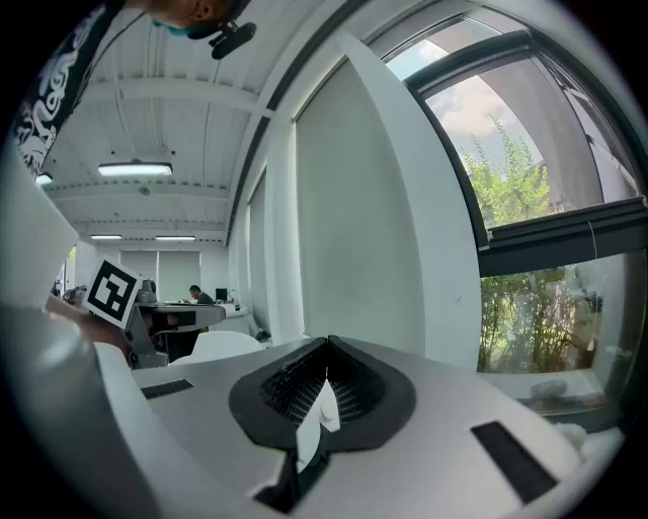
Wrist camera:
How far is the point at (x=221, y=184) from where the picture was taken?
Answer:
2.605 meters
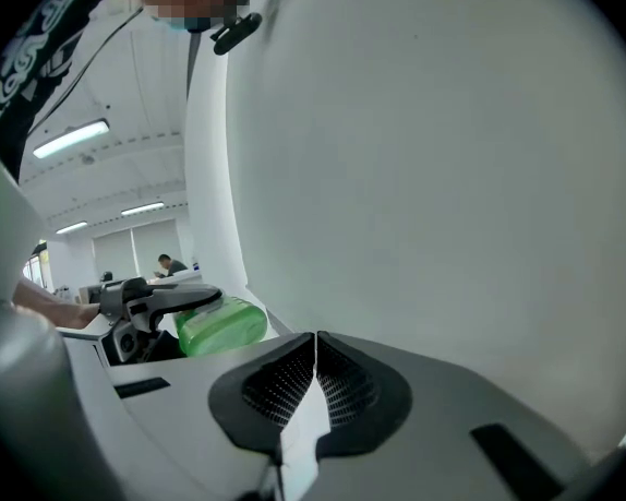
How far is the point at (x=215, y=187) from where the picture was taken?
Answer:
0.628 meters
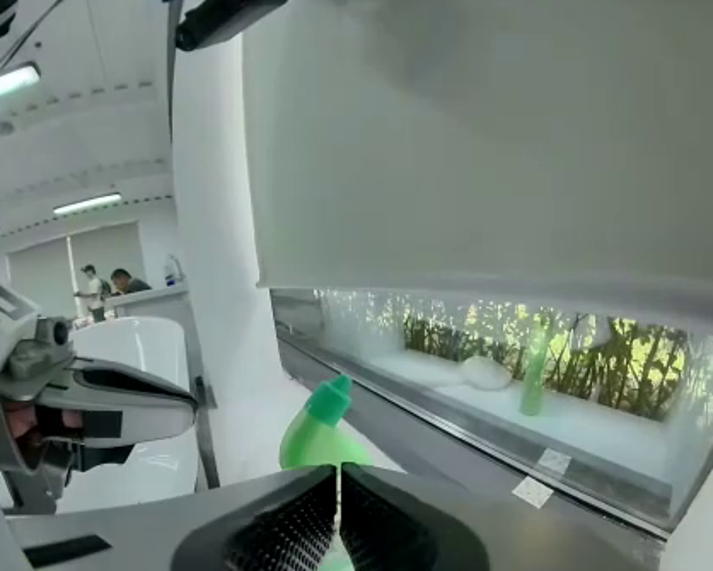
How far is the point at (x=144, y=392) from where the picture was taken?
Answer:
0.124 meters
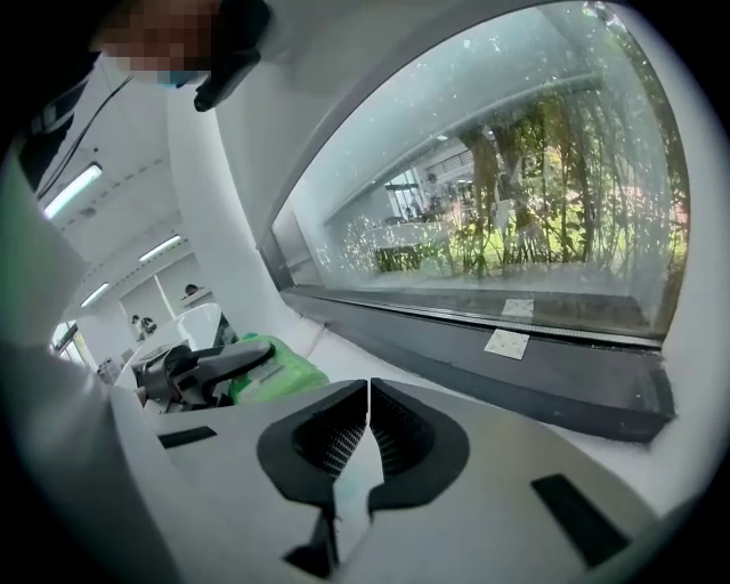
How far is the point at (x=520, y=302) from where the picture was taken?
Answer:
0.213 meters
